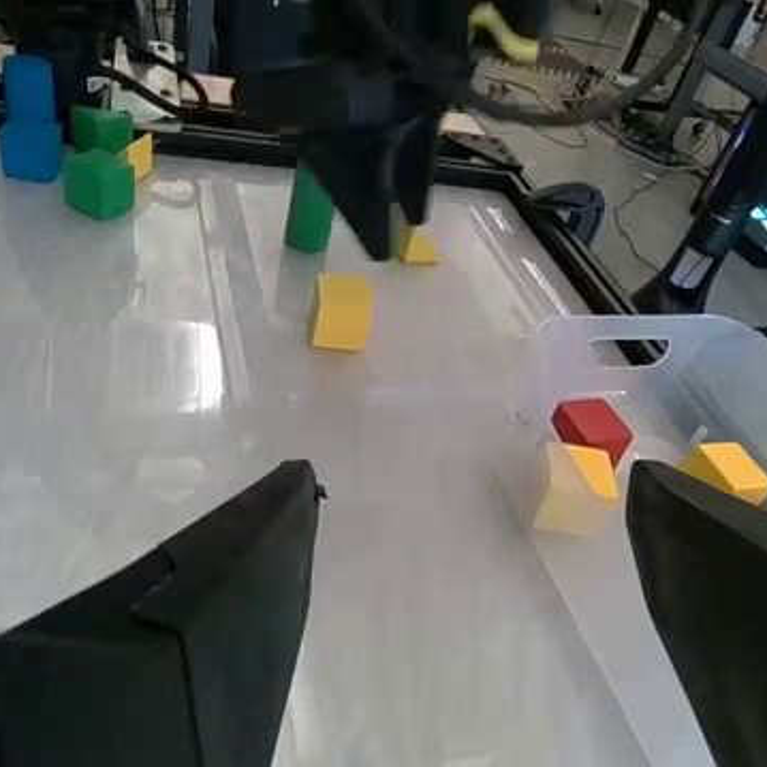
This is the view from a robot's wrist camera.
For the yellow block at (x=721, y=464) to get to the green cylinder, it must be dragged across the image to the left.
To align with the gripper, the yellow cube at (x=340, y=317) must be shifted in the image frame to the right.
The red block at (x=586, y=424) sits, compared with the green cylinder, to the right in the photo.
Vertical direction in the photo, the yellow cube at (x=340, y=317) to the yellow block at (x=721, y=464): down.
